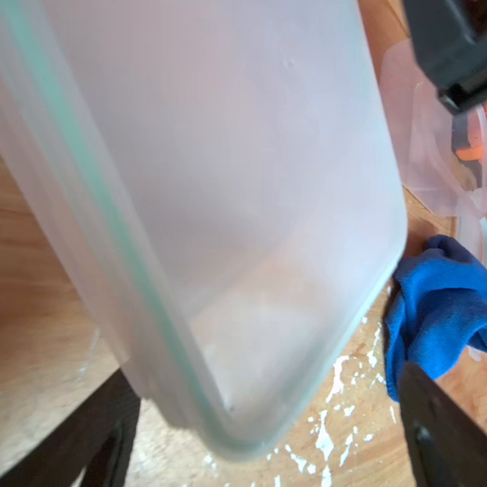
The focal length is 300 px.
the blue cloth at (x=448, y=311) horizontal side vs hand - right
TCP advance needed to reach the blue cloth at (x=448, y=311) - 13.5 centimeters
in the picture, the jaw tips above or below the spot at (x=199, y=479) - above
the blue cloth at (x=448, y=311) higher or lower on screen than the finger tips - higher
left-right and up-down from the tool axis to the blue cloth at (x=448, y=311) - 15.9 centimeters to the right; 10.6 centimeters down
